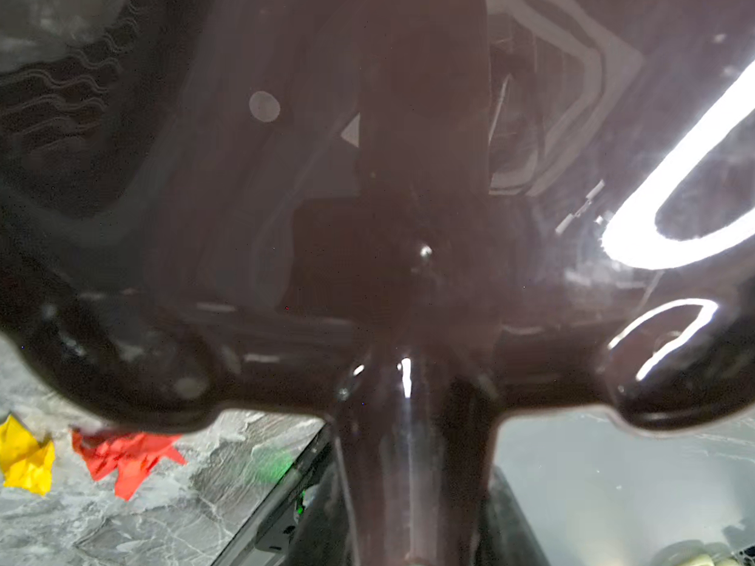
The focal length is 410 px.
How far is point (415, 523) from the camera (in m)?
0.065
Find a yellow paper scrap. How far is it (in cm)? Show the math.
Position in the image: (23, 457)
Edges: (14, 486), (28, 433)
Size in the image = √((28 - 14)² + (486 - 433)²) = 55 px
Real size ≈ 3.2 cm
Distance from the camera = focal length · real size / size in the image = 410 · 3.2 / 55 = 23.9 cm
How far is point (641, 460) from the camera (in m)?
0.315
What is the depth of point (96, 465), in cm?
25.6
